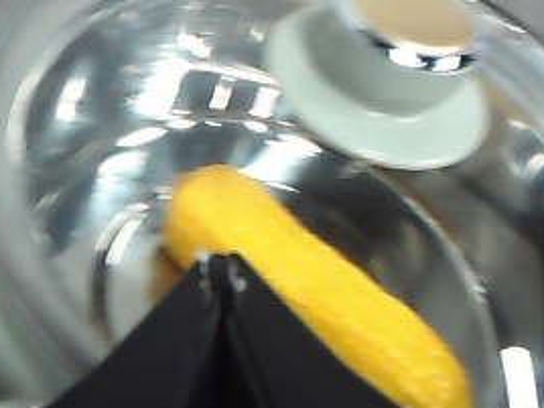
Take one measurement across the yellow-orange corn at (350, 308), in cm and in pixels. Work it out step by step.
Physical size ~ 12.7 cm
Edges: (170, 193), (472, 387)
Apparent size = sqrt((472 - 170)**2 + (387 - 193)**2) = 359 px
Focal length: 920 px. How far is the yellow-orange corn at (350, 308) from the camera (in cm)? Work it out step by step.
Distance = focal length * physical size / apparent size = 920 * 12.7 / 359 = 32.5 cm
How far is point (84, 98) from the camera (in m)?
0.34
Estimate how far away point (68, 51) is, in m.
0.33
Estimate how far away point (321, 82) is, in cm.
26.9
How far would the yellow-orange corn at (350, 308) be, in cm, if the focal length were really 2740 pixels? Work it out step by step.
Distance = focal length * physical size / apparent size = 2740 * 12.7 / 359 = 96.9 cm
